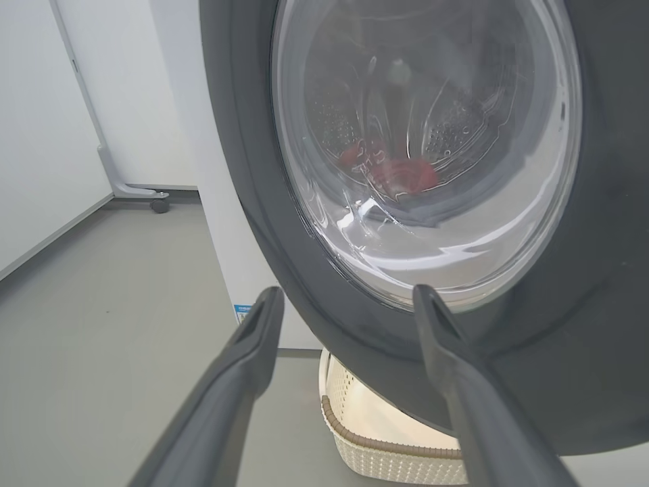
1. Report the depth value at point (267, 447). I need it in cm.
Approximately 48.5 cm.
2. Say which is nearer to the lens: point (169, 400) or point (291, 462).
The nearer one is point (291, 462).
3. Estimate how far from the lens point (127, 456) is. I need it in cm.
Approximately 48.1 cm.
